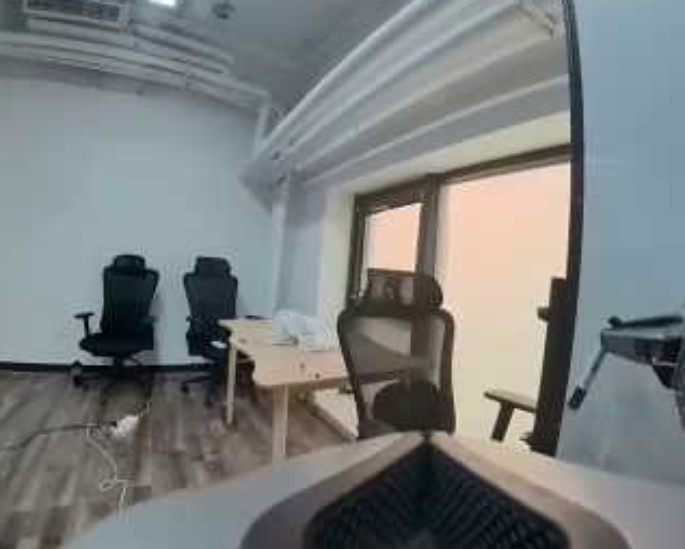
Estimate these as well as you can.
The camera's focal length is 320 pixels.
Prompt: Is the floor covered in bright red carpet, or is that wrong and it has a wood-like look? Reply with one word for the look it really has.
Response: Wood-like

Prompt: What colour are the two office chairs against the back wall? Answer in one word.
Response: Black

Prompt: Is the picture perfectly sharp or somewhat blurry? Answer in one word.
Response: Blurry

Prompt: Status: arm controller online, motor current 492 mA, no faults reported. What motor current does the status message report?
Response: The status message reports a motor current of 492 mA.

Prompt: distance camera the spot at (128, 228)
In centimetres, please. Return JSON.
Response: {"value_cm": 282}

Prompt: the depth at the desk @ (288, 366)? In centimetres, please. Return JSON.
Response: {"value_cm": 130}

